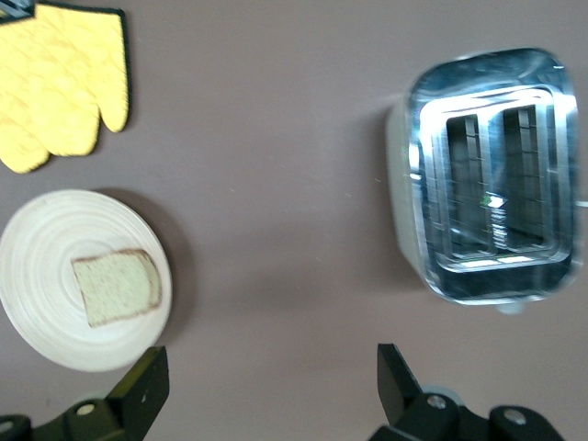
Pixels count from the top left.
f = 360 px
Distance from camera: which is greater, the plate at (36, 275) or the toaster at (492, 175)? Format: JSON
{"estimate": "plate"}
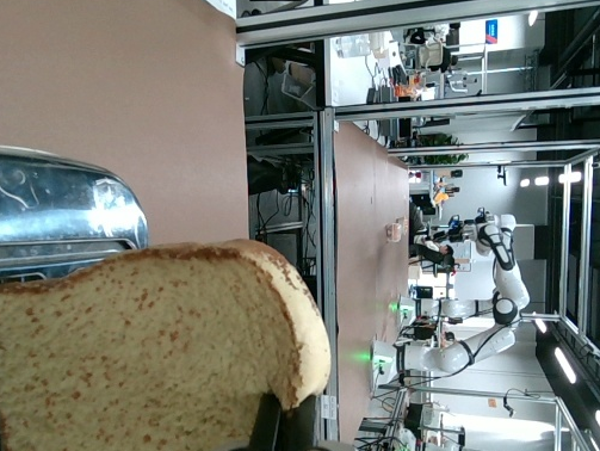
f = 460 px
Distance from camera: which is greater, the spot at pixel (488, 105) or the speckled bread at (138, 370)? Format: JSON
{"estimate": "spot at pixel (488, 105)"}
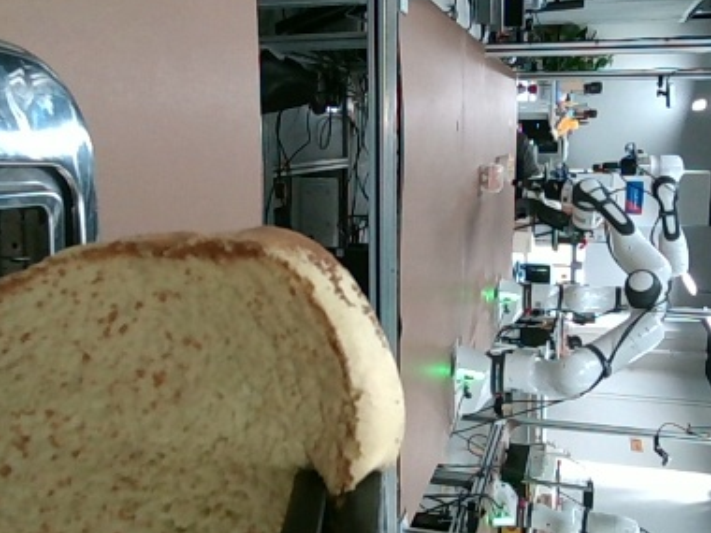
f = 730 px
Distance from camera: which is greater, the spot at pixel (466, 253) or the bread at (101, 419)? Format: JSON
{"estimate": "spot at pixel (466, 253)"}
